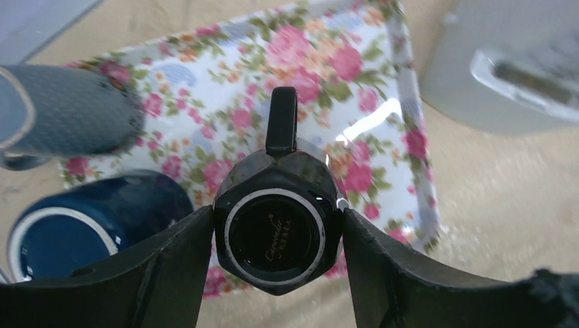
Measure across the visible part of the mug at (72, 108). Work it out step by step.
Physical size ≈ 5.9 cm
Endpoints: (72, 68), (72, 156)
Size in the image = 156 − 68 = 88 px
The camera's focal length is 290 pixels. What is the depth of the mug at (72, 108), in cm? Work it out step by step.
Depth = focal length × physical size / size in the image = 290 × 5.9 / 88 = 19.4 cm
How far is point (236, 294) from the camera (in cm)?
26.4
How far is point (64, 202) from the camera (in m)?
0.169
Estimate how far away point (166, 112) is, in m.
0.244
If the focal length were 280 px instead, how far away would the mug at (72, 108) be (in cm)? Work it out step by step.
Depth = focal length × physical size / size in the image = 280 × 5.9 / 88 = 18.8 cm
